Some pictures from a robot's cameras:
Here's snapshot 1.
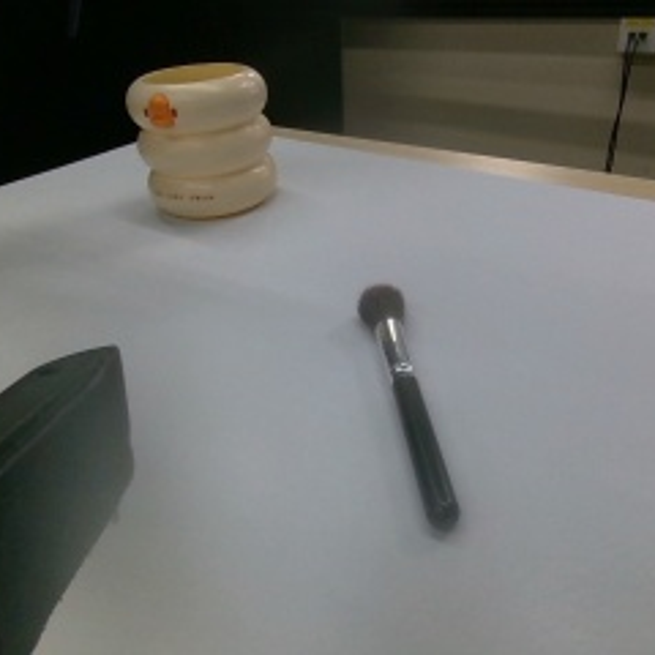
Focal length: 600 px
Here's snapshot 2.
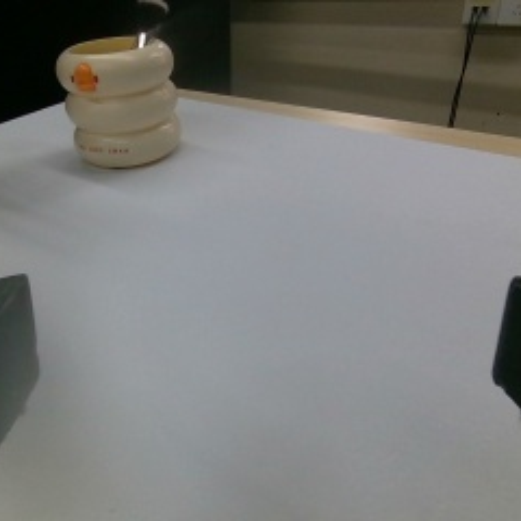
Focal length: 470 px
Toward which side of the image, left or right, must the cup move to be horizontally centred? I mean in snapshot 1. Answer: right
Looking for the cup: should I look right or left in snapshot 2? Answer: left
